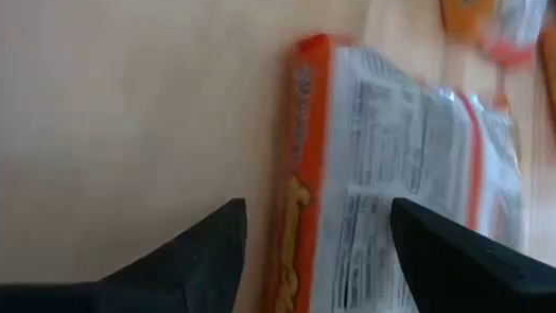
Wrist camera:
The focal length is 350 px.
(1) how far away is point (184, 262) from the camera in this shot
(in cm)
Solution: around 6.5 centimetres
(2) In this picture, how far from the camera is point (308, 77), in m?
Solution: around 0.112 metres
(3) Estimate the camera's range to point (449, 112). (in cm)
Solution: around 12.6 centimetres
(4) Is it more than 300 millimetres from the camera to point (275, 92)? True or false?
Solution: false
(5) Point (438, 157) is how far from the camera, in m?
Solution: around 0.122 metres
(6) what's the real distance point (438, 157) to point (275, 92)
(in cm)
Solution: around 6.4 centimetres
